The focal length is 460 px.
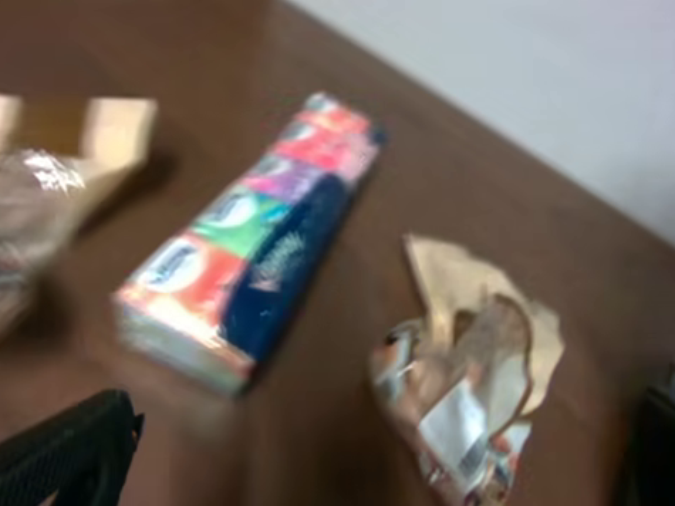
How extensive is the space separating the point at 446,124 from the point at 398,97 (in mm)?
71

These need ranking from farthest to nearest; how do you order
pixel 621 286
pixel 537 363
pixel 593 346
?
pixel 621 286, pixel 593 346, pixel 537 363

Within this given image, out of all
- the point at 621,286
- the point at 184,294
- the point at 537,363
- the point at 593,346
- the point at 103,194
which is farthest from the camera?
the point at 621,286

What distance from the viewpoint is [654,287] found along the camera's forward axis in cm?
47.3

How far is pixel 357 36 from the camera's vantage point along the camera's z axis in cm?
66.5

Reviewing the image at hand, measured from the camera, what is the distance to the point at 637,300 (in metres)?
0.450

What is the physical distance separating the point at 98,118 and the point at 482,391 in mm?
310

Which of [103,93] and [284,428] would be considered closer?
[284,428]

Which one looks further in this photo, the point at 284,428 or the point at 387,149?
the point at 387,149

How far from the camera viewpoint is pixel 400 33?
24.67 inches

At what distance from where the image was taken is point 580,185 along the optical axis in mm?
581

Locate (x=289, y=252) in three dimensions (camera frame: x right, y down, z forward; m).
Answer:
(-0.028, 0.000, 0.275)

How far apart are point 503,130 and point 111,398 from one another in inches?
24.21

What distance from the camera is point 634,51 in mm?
489

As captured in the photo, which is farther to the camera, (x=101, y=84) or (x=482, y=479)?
(x=101, y=84)

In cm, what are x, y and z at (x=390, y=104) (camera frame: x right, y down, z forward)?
(6.5, -18.4, 56.9)

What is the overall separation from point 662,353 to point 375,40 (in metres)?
0.523

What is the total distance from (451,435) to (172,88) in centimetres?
39.8

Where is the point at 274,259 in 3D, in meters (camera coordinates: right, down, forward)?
(-0.036, 0.004, 0.268)

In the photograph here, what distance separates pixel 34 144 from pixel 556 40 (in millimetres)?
536

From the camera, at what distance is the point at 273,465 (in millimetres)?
247

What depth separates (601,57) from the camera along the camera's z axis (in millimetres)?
508

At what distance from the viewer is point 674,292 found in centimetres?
48.1
